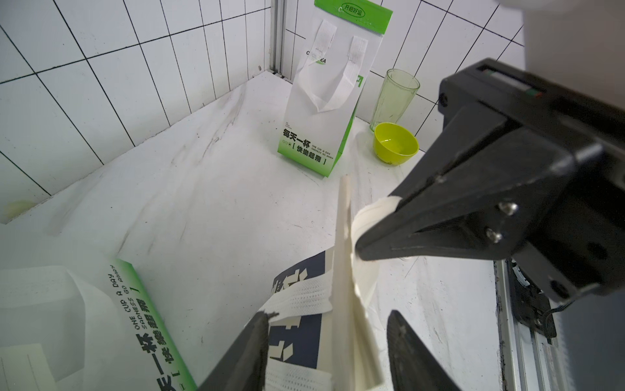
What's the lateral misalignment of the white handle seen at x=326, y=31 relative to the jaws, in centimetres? The left/right gap between the gripper fingers and the white handle seen at x=326, y=31 measures 0.5 centimeters to the right.
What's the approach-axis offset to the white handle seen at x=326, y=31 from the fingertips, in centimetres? Along the tool axis, the white handle seen at x=326, y=31 sits beyond the tool tip by 36.2 centimeters.
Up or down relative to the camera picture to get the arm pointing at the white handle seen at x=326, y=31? The gripper, to aim squarely at the white handle seen at x=326, y=31, must move in the image up.
